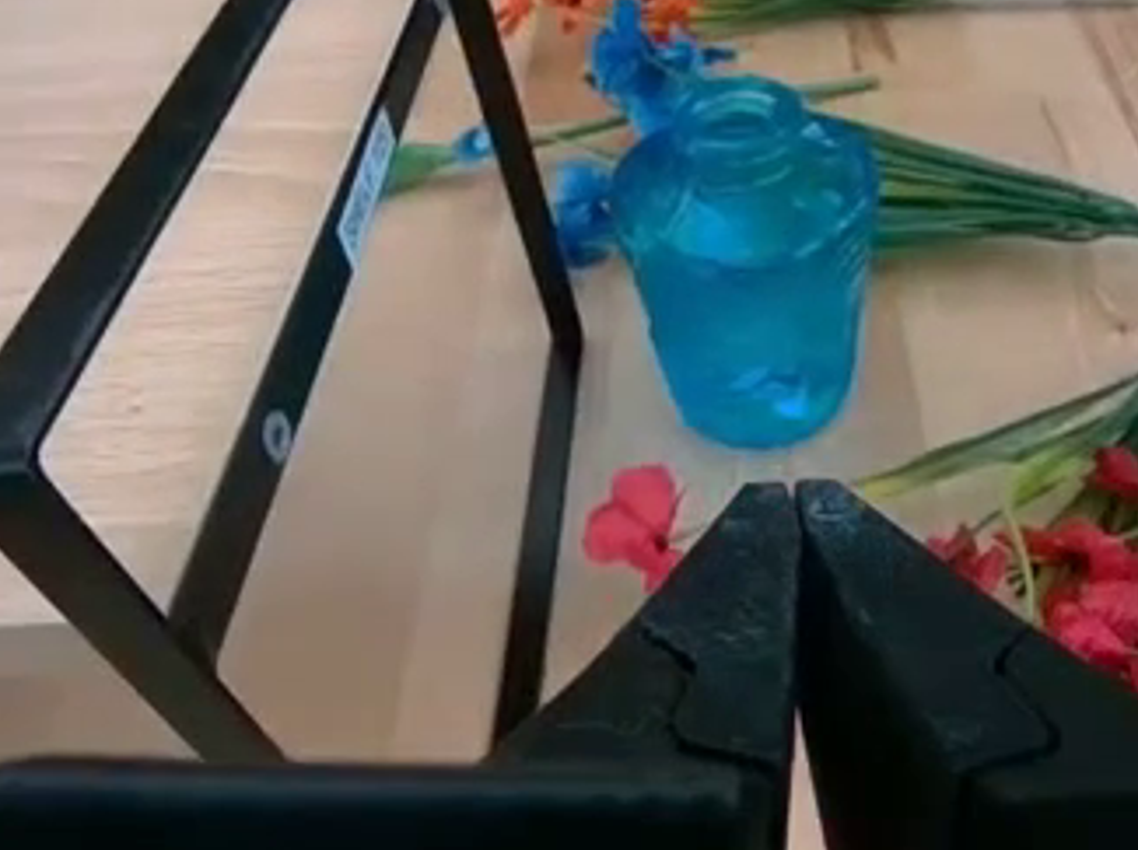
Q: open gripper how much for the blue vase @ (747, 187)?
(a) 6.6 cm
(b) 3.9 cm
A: a
